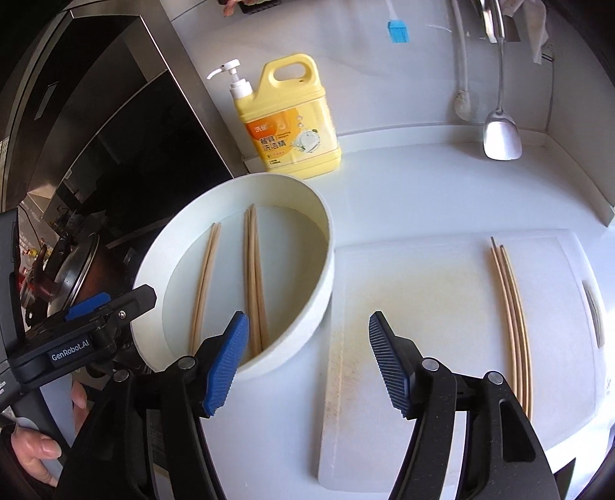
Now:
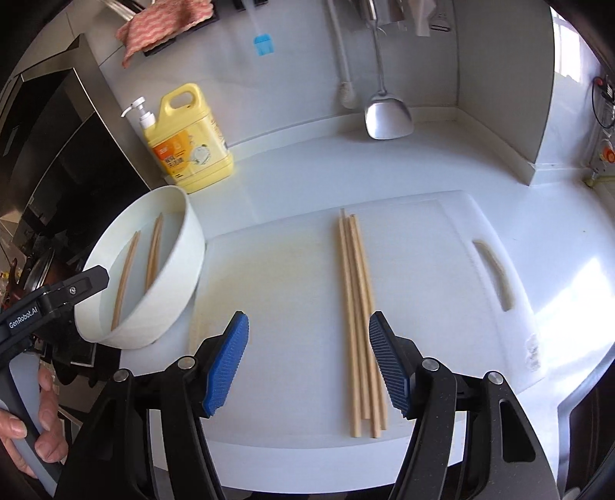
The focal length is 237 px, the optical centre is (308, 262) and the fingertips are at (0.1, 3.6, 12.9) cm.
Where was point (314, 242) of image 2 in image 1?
[471, 271]
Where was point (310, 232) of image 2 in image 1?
[465, 259]
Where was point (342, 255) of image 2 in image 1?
[502, 291]
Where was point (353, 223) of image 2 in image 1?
[505, 255]
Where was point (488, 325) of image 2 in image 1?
[590, 360]
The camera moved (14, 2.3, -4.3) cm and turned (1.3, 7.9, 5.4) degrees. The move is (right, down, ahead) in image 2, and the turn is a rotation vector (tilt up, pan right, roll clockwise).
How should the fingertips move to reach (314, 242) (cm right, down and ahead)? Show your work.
Match in image 1: (471, 271)
Lens distortion: too large to triangulate
Depth ≈ 28.1 cm
Right of the camera = (x - centre x) * depth / focal length = (314 - 308) * 28.1 / 237 = 0.7 cm
Down from the camera = (y - centre y) * depth / focal length = (242 - 262) * 28.1 / 237 = -2.4 cm
Offset = (right, down, depth) - fingertips = (0.7, -2.4, 28.1) - (0.1, 3.6, 12.9) = (0.6, -6.0, 15.2) cm
If I closed now, would that point be between the fingertips? no
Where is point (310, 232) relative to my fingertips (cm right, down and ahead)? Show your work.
Match in image 1: (465, 259)
Lens distortion: too large to triangulate
Depth ≈ 29.1 cm
Right of the camera = (x - centre x) * depth / focal length = (310 - 308) * 29.1 / 237 = 0.2 cm
Down from the camera = (y - centre y) * depth / focal length = (232 - 262) * 29.1 / 237 = -3.7 cm
Offset = (right, down, depth) - fingertips = (0.2, -3.7, 29.1) - (0.1, 3.6, 12.9) = (0.1, -7.3, 16.2) cm
If I closed now, would that point be between the fingertips? no
